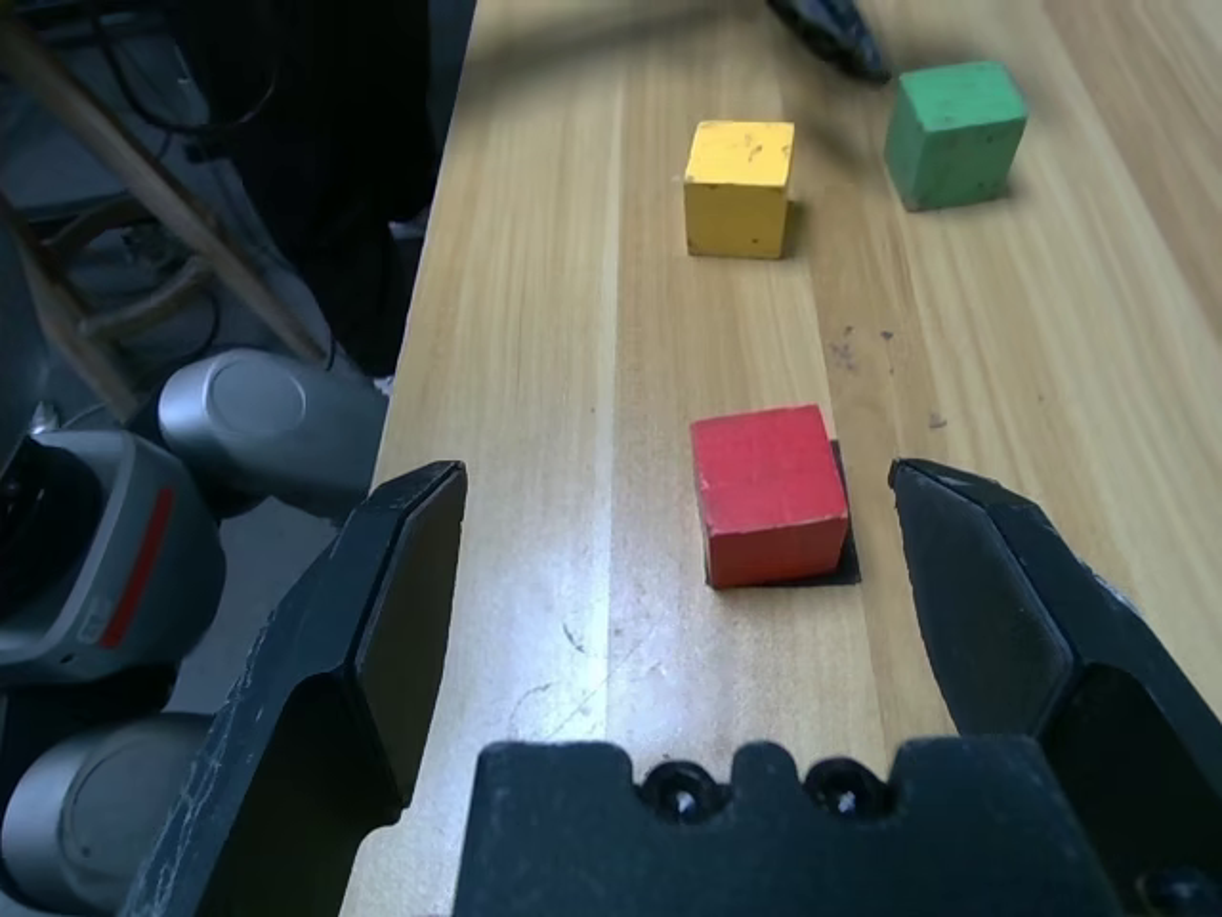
### Across, is the green block at pixel (x=961, y=115) bigger than 2.7 inches? Reply YES or NO.
NO.

### Across, is the red block at pixel (x=774, y=507) bigger than 3 inches? Reply YES or NO.
NO.

### Can I get the width of the yellow block at pixel (x=736, y=201)? (in inches) Tell me briefly.
I'd put it at 1.5 inches.

### Say how far the green block at pixel (x=961, y=115) is from the yellow block at pixel (x=736, y=201). (in inches) Tell me briefly.
Around 3.7 inches, point to point.

### what depth is the yellow block at pixel (x=736, y=201) at
(in inches) Tell me briefly.
11.6 inches from the camera.

### Compare the red block at pixel (x=774, y=507) with the green block at pixel (x=961, y=115): which one is closer to the camera? Tell me briefly.
The red block, by the look of it.

